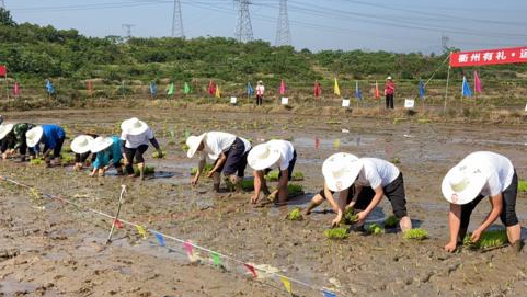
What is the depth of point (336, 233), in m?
8.02
